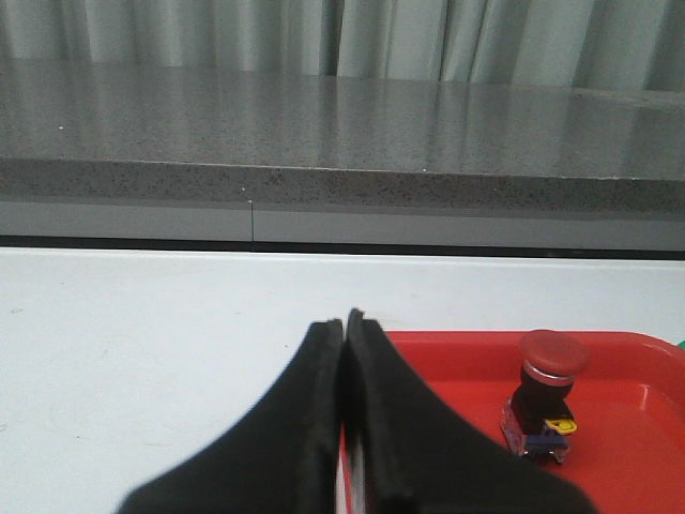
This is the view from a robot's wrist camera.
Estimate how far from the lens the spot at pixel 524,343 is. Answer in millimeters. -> 310 millimeters
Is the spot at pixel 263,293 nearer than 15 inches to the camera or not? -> nope
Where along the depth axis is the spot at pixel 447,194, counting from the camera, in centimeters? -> 54.9 centimeters
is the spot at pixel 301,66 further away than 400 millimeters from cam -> yep
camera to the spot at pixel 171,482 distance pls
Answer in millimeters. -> 60 millimeters
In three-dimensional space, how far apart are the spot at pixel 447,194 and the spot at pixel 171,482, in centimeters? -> 51.1 centimeters
